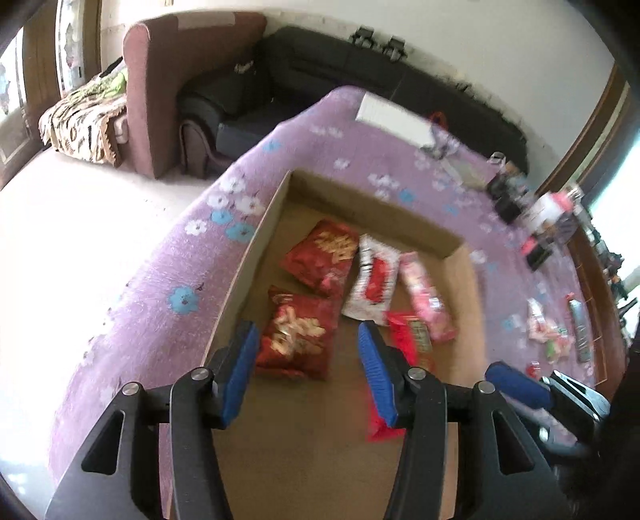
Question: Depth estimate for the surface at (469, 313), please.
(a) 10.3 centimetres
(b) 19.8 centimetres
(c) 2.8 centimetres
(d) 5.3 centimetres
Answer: (b)

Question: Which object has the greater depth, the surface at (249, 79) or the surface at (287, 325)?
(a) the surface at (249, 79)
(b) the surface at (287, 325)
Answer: (a)

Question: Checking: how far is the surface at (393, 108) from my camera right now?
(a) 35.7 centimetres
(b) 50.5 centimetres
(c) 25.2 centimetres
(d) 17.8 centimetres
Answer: (b)

